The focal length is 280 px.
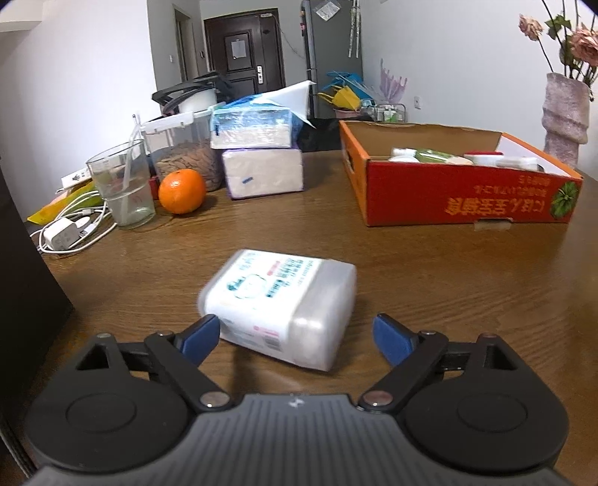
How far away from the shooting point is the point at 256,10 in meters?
3.14

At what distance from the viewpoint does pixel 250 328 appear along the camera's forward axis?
14.5cm

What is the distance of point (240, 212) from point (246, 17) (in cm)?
464.3

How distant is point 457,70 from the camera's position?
105.4 cm

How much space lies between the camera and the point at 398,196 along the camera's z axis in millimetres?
256

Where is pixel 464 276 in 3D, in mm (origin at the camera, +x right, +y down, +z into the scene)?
(142, 24, 207)

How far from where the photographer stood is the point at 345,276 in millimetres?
158

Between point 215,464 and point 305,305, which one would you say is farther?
point 305,305

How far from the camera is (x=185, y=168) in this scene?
33.9 centimetres

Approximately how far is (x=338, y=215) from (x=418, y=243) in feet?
0.31

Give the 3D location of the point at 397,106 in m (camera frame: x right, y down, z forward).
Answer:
(0.715, -1.022, 1.731)

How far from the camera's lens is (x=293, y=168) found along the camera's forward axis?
0.35 m

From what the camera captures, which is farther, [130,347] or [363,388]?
[363,388]

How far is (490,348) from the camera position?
3.11 inches

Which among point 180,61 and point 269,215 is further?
point 180,61

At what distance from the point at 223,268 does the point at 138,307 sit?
10.3 cm

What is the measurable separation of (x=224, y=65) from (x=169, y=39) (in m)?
1.66

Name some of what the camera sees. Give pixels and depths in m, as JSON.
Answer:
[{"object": "orange", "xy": [181, 191], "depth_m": 0.321}]
